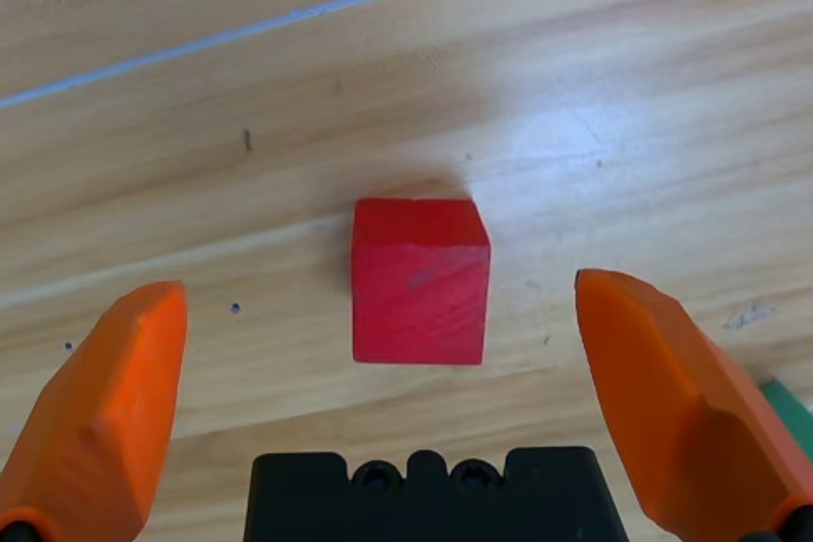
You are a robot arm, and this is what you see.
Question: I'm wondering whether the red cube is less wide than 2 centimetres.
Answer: No

